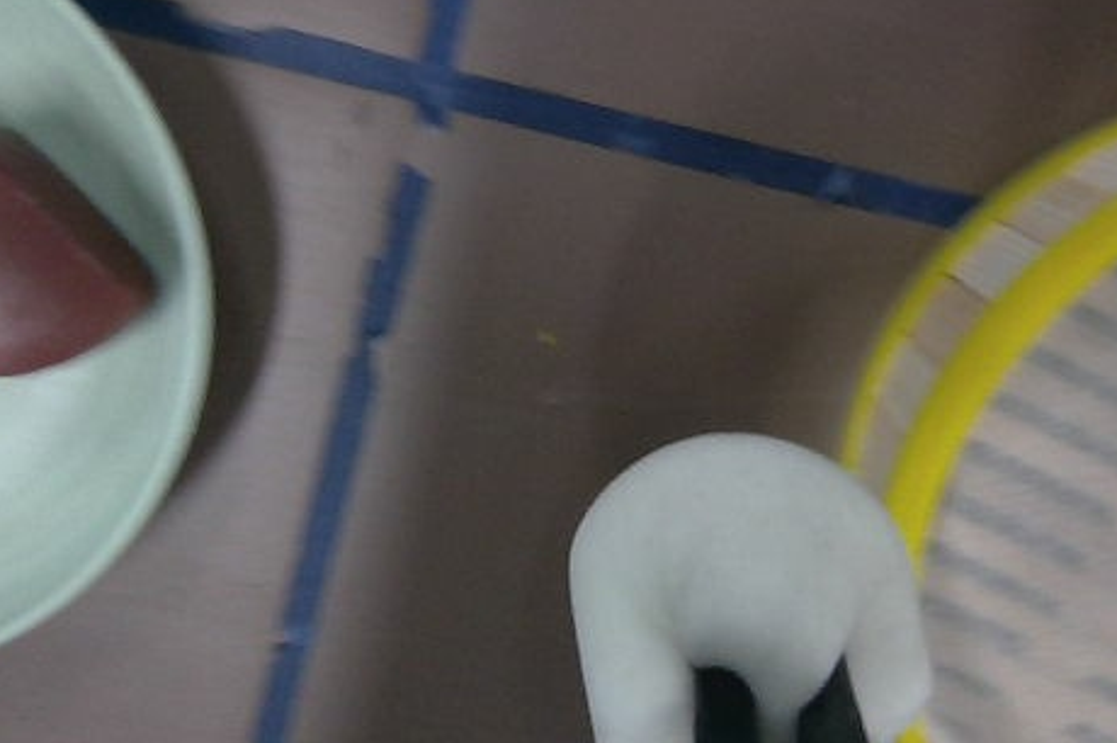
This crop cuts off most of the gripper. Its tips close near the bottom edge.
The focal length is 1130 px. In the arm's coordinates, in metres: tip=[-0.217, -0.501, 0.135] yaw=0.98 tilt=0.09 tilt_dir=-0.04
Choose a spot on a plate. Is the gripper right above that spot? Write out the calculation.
Plate: at (27, 477)
Where the gripper would land: (702, 433)
Error right in the image ≈ -0.175 m
Error up in the image ≈ -0.003 m
Image right, in the arm's axes = (cos(yaw), sin(yaw)) = (cos(0.98), sin(0.98)) = (0.557, 0.830)
Image up, in the arm's axes = (-sin(yaw), cos(yaw)) = (-0.830, 0.557)
Move = error right × image right + error up × image up = -0.175 × (0.557, 0.830) + (-0.003) × (-0.830, 0.557) = (-0.095, -0.147) m
Goal = tip + move = (-0.217, -0.501) + (-0.095, -0.147) = (-0.312, -0.648) m
Length of the move = √((-0.095)² + (-0.147)²) = 0.175 m
Lined up (within 0.02 m)? 0.175 ≥ 0.02, so no
